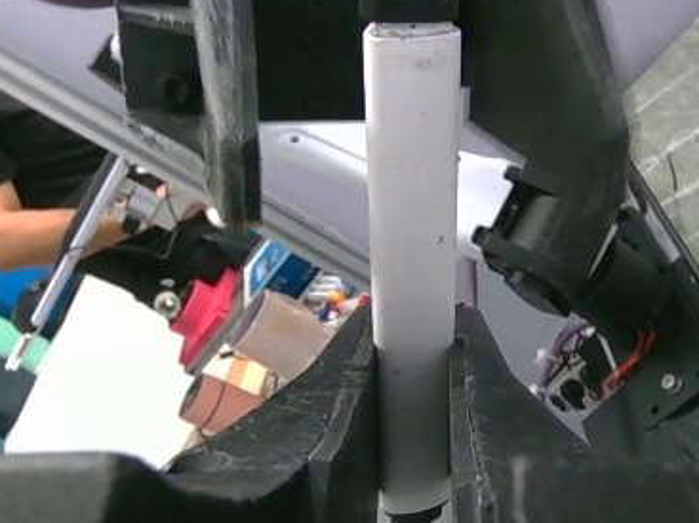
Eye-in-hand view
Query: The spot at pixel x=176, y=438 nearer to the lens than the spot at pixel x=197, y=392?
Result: nope
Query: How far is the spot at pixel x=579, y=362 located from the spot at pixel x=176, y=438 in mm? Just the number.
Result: 2502
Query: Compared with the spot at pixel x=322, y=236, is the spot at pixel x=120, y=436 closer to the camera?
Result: nope
